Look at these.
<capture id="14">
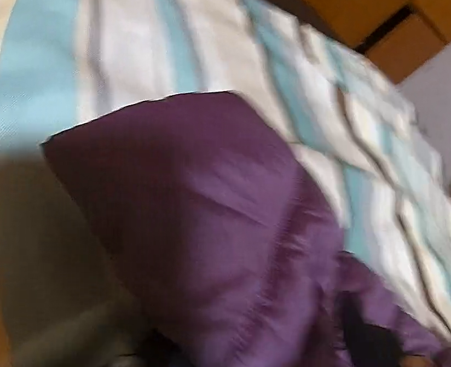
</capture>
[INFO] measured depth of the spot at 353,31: 98.6 cm
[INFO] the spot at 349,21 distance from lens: 94.7 cm
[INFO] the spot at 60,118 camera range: 14.0 cm
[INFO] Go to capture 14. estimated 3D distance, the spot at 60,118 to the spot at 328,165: 17.4 cm
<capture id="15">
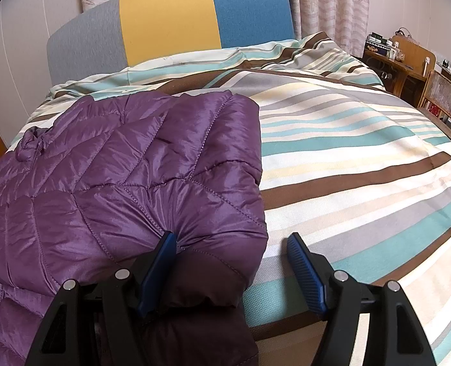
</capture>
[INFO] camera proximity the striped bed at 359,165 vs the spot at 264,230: the spot at 264,230
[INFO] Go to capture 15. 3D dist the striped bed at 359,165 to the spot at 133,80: 70.0 cm
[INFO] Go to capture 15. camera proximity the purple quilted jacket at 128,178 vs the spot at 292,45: the purple quilted jacket at 128,178
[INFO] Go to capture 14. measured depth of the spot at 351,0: 86.9 cm
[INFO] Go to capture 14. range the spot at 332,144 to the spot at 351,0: 85.8 cm
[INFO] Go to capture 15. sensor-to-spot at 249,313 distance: 8.8 cm
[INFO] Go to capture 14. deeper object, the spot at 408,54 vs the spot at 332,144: the spot at 408,54
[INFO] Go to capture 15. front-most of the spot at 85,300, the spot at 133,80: the spot at 85,300
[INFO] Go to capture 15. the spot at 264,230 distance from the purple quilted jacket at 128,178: 9.4 cm
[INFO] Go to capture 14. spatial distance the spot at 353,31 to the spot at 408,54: 33.3 cm
